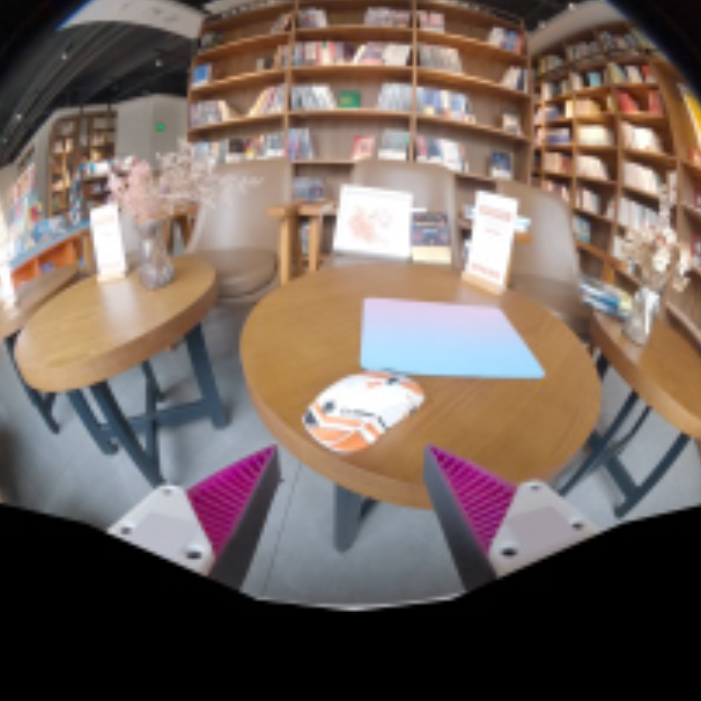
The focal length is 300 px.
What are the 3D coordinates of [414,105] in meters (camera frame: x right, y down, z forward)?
(0.409, -1.558, 1.435)

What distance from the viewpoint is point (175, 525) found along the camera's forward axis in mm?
74

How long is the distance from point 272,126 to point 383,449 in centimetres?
240.5

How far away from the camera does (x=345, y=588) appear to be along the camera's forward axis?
1.748ft

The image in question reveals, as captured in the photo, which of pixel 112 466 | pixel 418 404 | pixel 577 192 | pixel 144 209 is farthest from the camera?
pixel 577 192

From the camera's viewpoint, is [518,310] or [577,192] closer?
[518,310]

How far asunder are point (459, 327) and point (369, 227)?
2.497ft

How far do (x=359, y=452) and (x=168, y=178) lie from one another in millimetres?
582

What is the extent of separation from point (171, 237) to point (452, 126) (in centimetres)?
192.8

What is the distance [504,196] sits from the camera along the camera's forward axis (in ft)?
3.47

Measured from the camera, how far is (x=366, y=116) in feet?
5.32

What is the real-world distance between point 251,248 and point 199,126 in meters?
1.47

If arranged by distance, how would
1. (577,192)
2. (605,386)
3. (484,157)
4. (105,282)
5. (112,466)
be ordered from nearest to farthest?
(105,282), (112,466), (605,386), (484,157), (577,192)

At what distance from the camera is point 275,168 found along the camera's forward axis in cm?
111.8

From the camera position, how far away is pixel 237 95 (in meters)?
1.61

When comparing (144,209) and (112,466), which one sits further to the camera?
(112,466)

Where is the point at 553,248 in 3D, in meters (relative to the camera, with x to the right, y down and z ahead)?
(0.910, -0.447, 1.078)

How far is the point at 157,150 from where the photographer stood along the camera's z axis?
401.5 cm

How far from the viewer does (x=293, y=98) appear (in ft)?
4.93

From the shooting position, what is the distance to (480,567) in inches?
2.62

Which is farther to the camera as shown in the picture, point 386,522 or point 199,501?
point 386,522

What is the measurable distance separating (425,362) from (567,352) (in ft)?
0.90

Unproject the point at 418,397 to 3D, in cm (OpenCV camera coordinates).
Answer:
(7.0, 4.9, 30.6)
